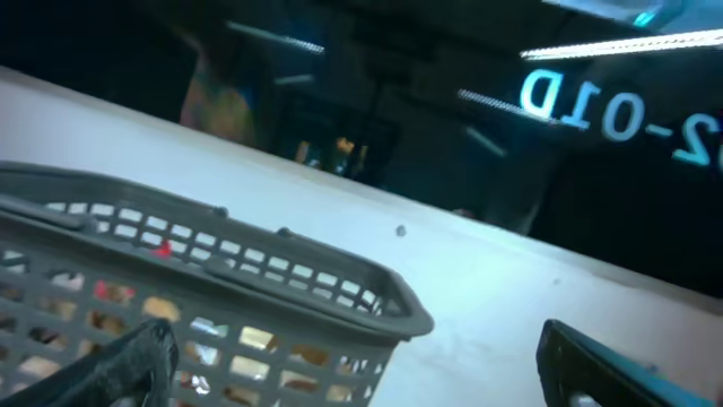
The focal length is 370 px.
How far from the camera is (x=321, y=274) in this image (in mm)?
537

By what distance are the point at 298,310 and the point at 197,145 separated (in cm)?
53.5

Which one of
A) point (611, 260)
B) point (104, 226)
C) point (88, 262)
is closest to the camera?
point (88, 262)

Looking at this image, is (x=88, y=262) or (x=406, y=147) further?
(x=406, y=147)

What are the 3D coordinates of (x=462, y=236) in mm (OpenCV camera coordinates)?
(180, 58, 633)

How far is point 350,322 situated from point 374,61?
21.98 inches

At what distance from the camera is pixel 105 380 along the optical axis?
0.228ft

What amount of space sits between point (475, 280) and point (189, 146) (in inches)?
22.39

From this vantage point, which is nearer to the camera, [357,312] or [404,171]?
[357,312]

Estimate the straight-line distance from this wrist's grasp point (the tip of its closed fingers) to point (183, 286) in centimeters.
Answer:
20.3

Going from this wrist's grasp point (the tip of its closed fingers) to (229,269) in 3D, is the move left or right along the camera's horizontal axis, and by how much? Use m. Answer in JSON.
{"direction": "left", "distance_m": 0.089}

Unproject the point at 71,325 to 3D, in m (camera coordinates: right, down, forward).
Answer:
(-0.207, 0.088, 0.263)

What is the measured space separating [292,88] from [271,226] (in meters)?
0.263

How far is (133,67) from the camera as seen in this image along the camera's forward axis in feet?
2.349

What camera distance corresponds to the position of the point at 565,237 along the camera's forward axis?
2.150 feet

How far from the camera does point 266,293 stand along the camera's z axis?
24.9cm

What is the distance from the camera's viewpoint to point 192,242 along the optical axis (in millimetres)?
519

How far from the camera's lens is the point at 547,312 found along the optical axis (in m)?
0.613

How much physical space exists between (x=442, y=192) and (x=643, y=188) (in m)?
0.359

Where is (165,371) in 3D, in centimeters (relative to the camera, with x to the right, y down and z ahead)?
(-4.8, 4.2, 9.0)

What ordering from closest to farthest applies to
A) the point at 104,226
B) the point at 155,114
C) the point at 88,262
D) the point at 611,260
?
the point at 88,262, the point at 104,226, the point at 611,260, the point at 155,114

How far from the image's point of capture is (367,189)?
663 mm

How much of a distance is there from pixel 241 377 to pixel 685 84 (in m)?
0.845

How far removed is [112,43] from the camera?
72.0 centimetres

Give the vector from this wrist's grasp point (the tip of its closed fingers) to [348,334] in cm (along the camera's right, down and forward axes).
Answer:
(-0.7, 5.8, 16.5)

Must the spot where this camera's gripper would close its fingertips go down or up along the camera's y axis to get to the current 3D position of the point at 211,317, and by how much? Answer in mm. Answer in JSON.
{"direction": "down", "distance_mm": 45}

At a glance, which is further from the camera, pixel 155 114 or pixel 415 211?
pixel 155 114
